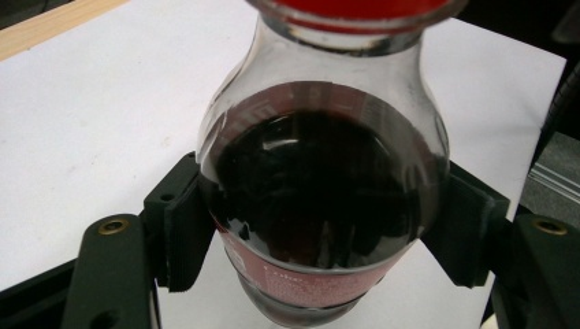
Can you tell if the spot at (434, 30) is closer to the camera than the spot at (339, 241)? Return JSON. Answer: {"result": false}
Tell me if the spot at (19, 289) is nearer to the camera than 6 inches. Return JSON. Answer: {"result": true}
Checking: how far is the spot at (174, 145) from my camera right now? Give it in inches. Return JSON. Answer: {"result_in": 10.5}
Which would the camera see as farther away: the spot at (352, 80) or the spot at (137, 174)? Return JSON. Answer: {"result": "spot at (137, 174)"}
